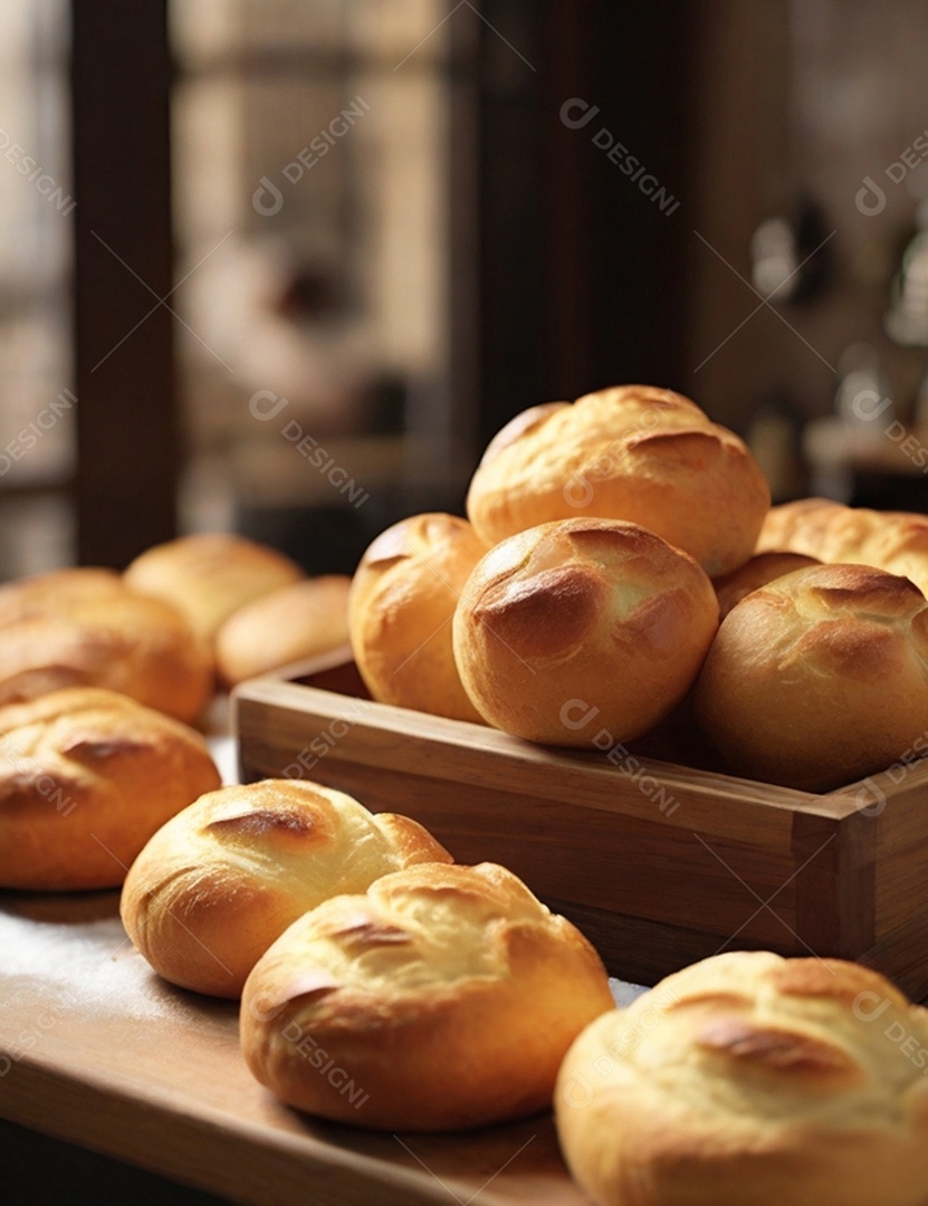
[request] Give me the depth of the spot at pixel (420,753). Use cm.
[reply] 76.2 cm
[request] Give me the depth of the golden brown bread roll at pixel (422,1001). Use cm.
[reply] 61.1 cm
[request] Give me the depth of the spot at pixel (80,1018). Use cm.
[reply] 69.3 cm
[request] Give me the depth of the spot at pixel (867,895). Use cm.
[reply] 67.2 cm
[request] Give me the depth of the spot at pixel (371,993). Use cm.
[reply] 61.6 cm
